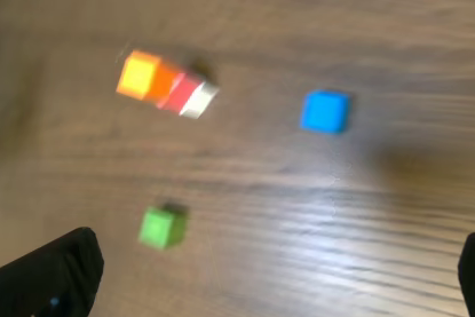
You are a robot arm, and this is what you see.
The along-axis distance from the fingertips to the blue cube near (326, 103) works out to 19.0cm.
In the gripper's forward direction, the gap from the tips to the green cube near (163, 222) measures 15.2cm.
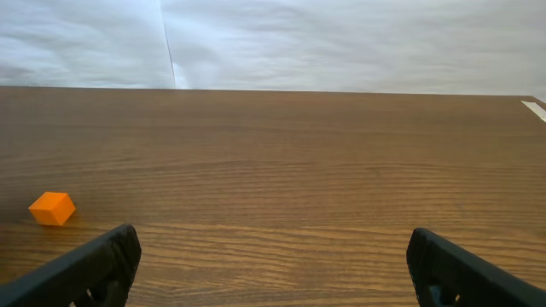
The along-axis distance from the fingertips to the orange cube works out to 13.4cm.
